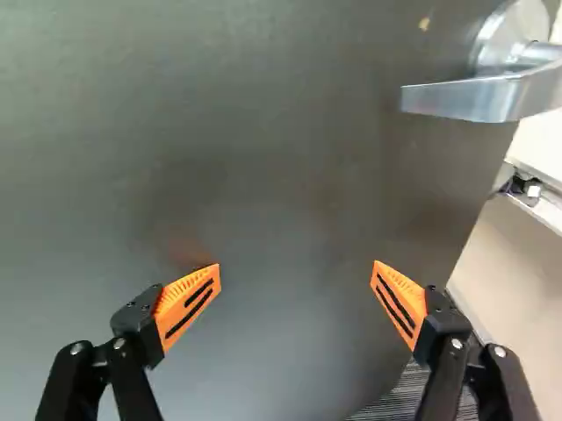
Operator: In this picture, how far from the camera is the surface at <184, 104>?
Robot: About 11.8 cm
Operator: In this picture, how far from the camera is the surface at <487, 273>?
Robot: About 81.8 cm
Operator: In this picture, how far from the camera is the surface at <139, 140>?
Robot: About 11.8 cm
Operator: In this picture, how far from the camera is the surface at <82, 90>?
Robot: About 10.0 cm
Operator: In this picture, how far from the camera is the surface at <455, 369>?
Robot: About 9.0 cm
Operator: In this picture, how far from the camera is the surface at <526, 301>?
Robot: About 67.1 cm
